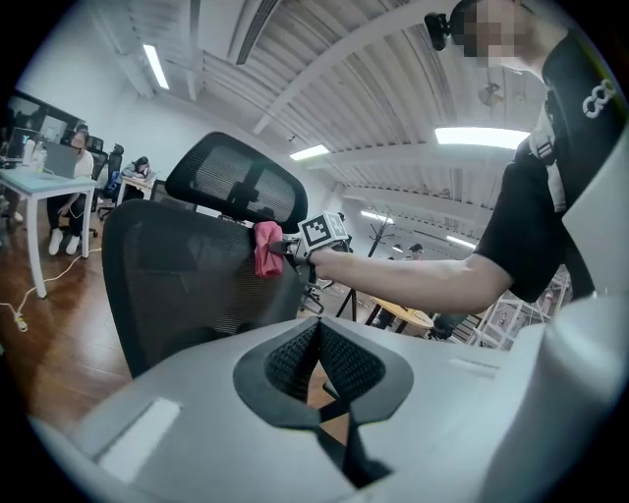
For this photo, is the surface at (225, 167) or the surface at (191, 163) closer to the camera? Answer in JSON. Answer: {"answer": "surface at (191, 163)"}
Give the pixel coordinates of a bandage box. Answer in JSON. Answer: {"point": null}
